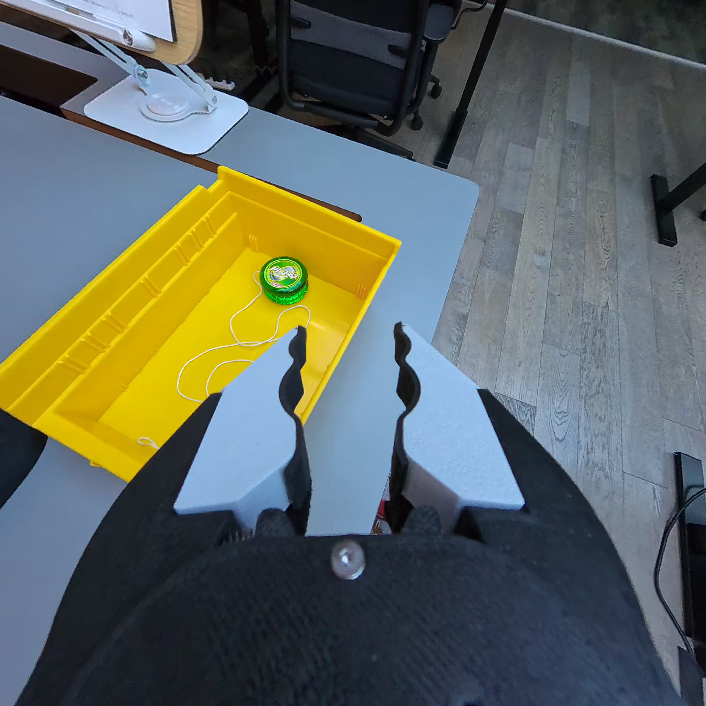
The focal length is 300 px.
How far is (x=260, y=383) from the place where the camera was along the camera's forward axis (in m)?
0.10

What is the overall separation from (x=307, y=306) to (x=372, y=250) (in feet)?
0.35

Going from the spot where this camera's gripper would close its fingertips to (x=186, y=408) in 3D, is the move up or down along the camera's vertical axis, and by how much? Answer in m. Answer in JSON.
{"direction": "down", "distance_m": 0.071}

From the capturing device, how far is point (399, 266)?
1.338 ft

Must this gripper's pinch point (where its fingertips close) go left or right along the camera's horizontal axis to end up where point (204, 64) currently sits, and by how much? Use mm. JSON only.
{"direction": "left", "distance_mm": 941}

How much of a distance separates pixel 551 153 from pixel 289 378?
2.45 m

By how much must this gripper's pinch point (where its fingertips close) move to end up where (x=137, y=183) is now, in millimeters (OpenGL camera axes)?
(-312, 234, -278)

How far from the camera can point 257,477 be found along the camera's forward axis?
0.07 metres

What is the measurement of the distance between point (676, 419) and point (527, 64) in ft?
8.84

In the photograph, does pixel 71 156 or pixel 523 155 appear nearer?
pixel 71 156

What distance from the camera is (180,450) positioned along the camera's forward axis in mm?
74

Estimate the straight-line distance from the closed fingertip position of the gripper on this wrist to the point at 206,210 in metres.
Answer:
0.26

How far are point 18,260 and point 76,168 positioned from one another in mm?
171

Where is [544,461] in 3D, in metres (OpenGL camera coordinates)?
(0.046, -0.026, -0.071)

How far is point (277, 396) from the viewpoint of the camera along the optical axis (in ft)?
0.30

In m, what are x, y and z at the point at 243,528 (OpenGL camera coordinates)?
(-0.024, -0.039, -0.065)

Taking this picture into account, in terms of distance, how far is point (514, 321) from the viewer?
1.29 m

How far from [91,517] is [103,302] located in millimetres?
192

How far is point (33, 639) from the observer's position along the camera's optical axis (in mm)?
230

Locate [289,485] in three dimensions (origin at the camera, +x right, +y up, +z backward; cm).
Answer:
(-1.5, -3.2, -7.2)

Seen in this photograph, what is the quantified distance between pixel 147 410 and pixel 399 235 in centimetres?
38.3

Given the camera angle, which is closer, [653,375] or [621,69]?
[653,375]

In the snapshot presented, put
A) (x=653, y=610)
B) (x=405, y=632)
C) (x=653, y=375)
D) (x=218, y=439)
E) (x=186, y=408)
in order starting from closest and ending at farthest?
(x=405, y=632), (x=218, y=439), (x=186, y=408), (x=653, y=610), (x=653, y=375)

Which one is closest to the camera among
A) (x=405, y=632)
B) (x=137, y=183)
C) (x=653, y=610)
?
(x=405, y=632)

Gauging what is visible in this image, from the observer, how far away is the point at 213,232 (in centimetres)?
33.5

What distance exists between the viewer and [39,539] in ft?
0.84

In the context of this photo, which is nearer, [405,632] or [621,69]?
[405,632]
